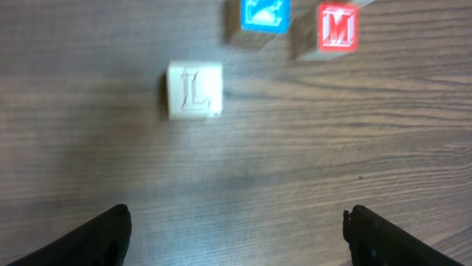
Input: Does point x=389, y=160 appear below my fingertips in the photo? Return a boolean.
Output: False.
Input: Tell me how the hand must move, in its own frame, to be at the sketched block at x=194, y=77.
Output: Shift 0.023 m left, 0.041 m up and 0.064 m forward.
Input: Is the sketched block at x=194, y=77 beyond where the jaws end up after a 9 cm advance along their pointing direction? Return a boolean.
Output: False
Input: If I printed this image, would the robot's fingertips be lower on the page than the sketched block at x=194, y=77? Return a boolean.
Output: True.
